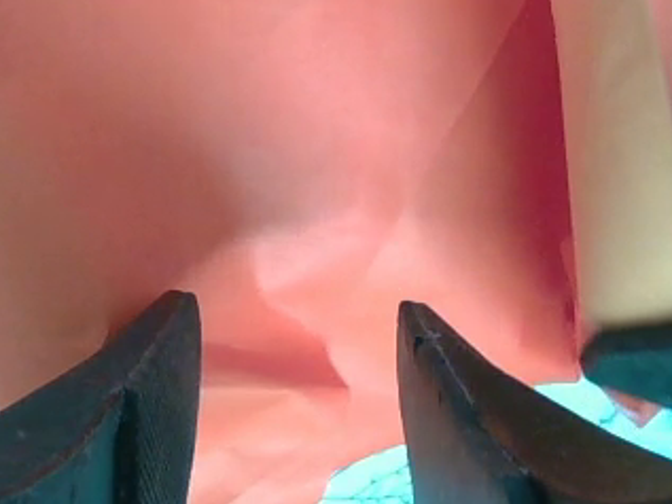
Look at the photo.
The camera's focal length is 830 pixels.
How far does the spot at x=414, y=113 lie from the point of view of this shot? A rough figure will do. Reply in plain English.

The distance from the camera to the spot at x=414, y=113 comes out to 19cm.

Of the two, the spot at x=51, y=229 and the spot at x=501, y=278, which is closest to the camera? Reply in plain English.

Out of the spot at x=51, y=229 and the spot at x=501, y=278, closest to the camera is the spot at x=51, y=229.

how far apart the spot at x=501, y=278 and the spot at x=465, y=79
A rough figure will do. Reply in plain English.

Going straight from the spot at x=501, y=278 to the spot at x=465, y=79 covers 6cm.

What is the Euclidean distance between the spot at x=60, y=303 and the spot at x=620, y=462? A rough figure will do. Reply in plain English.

Measured point to point, the spot at x=60, y=303 and the spot at x=620, y=462 are 10cm apart.

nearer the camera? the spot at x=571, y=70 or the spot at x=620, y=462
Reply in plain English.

Of the spot at x=571, y=70 and the spot at x=620, y=462, the camera is closer to the spot at x=620, y=462.

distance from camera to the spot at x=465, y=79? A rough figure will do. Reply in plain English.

Seen from the camera, the spot at x=465, y=79 lies at a depth of 20cm.

